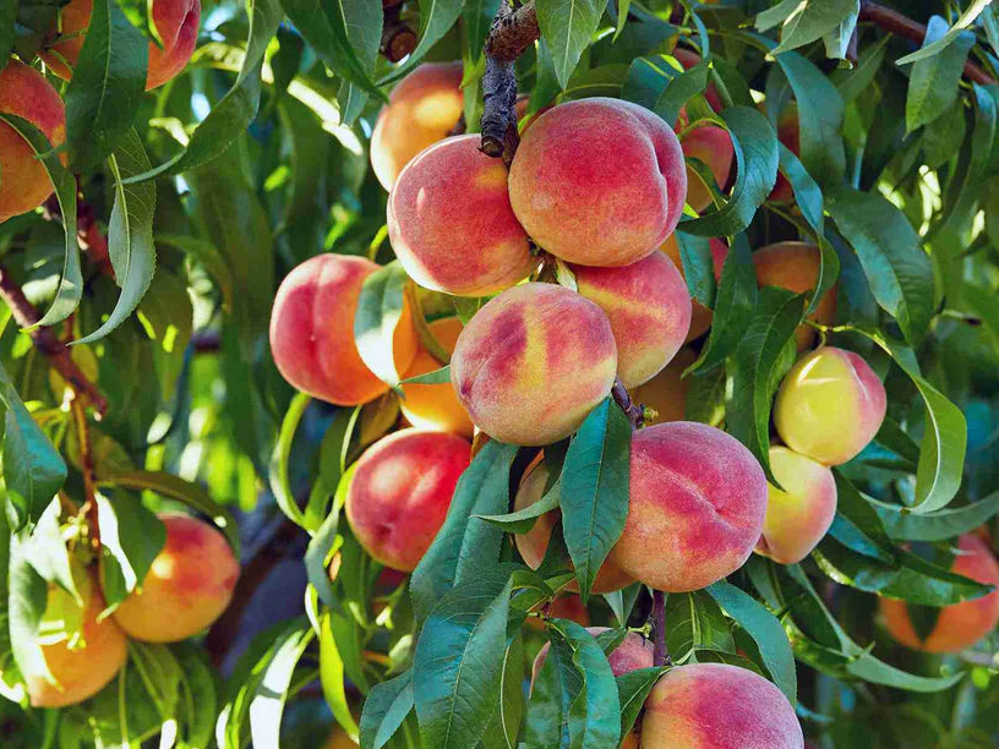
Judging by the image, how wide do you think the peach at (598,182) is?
Approx. 7 cm.
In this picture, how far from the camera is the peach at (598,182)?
Approx. 91 cm.
